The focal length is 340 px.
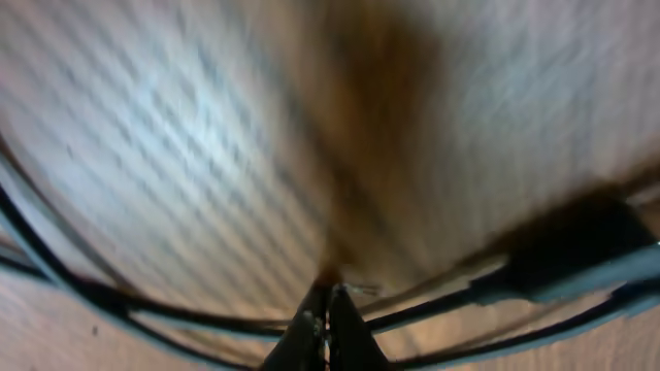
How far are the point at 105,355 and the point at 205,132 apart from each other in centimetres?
11.0

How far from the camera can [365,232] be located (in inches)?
3.12

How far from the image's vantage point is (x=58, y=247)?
8.8 centimetres

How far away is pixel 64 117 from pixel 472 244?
0.300 ft

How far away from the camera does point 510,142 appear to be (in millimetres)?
63

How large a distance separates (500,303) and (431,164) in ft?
0.172

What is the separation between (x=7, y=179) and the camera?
0.075 metres

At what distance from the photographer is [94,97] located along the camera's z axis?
6.2cm

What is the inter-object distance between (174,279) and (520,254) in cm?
9.1

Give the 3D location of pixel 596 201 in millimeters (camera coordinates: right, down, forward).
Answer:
(56, 3, 70)

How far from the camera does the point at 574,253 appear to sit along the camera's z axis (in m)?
0.075

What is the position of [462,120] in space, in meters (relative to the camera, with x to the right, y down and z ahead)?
(0.024, -0.012, 0.061)

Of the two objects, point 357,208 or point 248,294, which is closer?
point 357,208

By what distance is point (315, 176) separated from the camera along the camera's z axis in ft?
0.231

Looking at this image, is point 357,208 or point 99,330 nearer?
point 357,208

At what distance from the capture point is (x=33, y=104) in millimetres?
64

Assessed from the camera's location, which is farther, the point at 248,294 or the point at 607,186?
the point at 248,294
